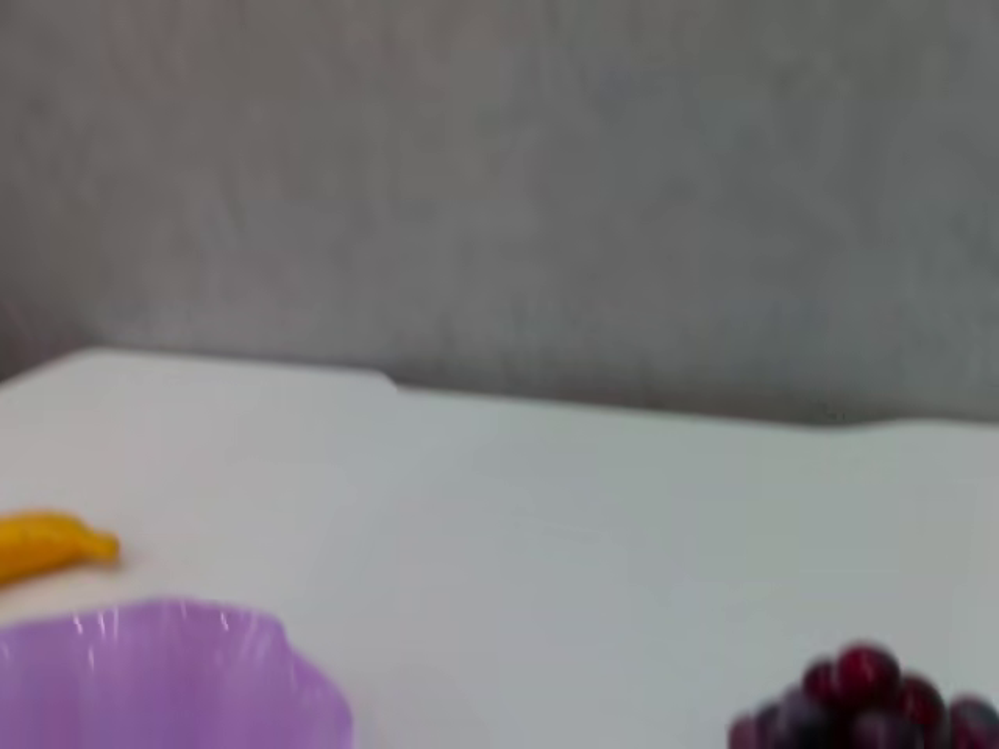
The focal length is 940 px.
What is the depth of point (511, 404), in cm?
64.4
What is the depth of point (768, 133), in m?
0.498
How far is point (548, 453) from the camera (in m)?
0.566
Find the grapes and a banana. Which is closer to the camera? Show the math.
Grapes: pixel (867, 699), depth ≈ 25.3 cm
Banana: pixel (50, 546), depth ≈ 51.8 cm
Comparison: 25.3 < 51.8
Answer: grapes
